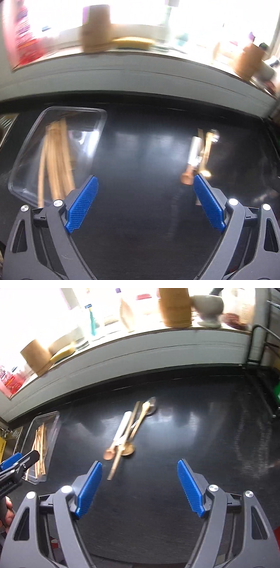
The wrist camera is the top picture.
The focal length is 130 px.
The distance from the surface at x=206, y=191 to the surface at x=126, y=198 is 0.203 m.
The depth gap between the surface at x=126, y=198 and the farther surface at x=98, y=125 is 0.046 m.
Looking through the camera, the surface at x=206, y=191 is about 0.085 m away.
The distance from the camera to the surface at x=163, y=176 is 0.289 m.
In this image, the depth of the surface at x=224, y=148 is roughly 0.352 m.
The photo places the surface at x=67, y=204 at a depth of 0.071 m.
